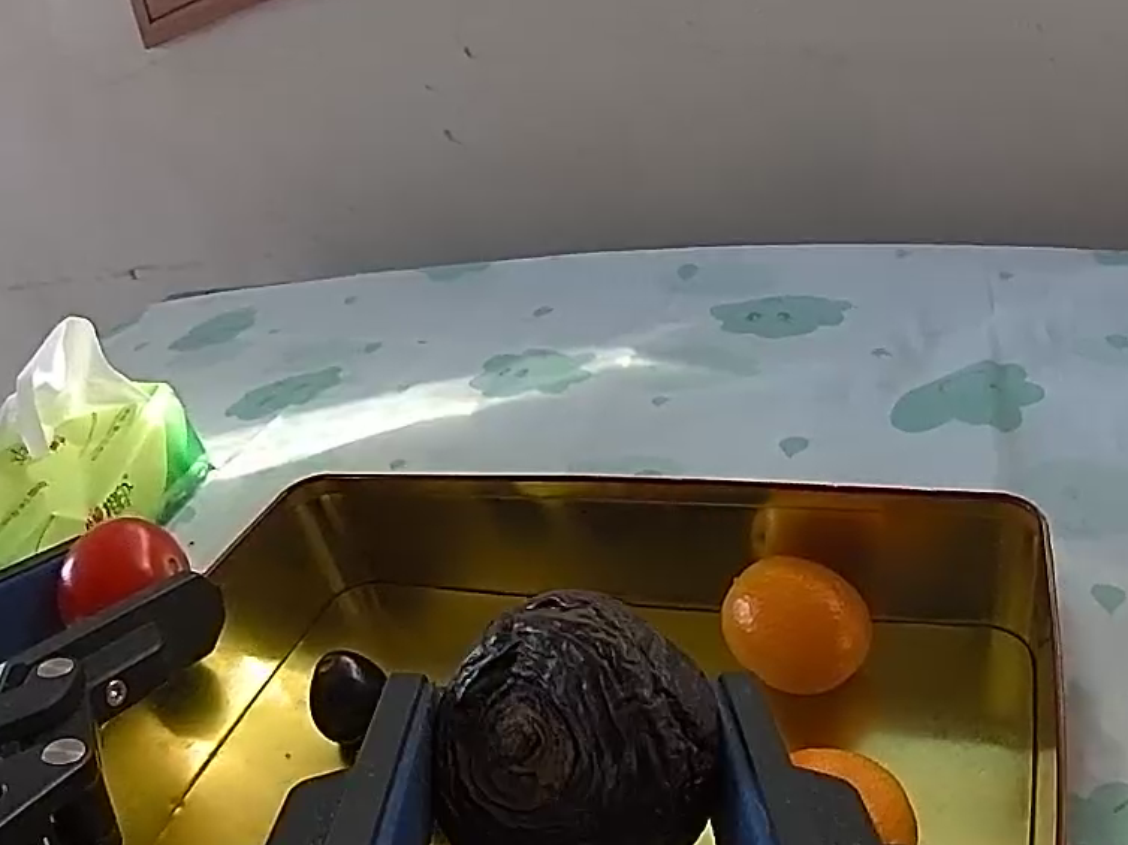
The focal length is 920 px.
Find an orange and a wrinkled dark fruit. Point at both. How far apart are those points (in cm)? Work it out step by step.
Orange: pixel (795, 625), depth ≈ 22.9 cm
Wrinkled dark fruit: pixel (578, 733), depth ≈ 10.3 cm
Gap in the image plane ≈ 5.8 cm
Depth gap = 22.9 - 10.3 = 12.6 cm
Distance = sqrt(gap in the image plane^2 + depth gap^2) = sqrt(5.8^2 + 12.6^2) = 13.9 cm
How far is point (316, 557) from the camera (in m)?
0.310
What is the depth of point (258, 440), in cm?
45.1
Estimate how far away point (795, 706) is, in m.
0.238
